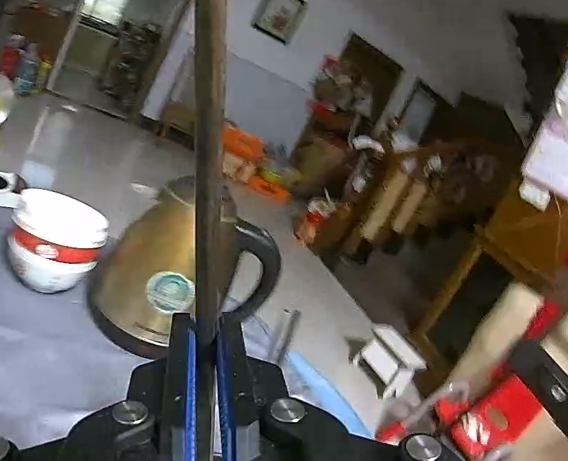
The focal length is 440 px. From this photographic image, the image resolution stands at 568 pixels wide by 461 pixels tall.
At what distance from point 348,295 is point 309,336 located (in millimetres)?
881

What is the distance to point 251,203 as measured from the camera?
3883mm

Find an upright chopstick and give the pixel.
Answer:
(209,92)

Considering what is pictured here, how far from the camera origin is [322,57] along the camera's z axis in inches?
191.71

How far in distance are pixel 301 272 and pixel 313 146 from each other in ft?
8.283

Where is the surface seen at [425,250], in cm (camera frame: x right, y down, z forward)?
(116.0, 16.8, 347.1)

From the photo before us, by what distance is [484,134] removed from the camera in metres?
5.264

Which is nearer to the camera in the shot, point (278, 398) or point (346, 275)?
point (278, 398)

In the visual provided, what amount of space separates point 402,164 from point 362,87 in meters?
2.377

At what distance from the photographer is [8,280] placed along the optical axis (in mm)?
476

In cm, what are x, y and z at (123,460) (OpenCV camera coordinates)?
(-2.7, 4.2, 6.8)

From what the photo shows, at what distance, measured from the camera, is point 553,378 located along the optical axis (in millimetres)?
176

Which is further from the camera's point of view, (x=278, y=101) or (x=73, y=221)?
(x=278, y=101)

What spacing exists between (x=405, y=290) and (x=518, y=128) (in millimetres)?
2959

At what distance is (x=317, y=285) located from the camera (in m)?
2.868

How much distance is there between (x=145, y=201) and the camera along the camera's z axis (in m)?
2.696

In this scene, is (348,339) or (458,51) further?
(458,51)

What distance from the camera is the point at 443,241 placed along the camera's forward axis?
3.572 metres
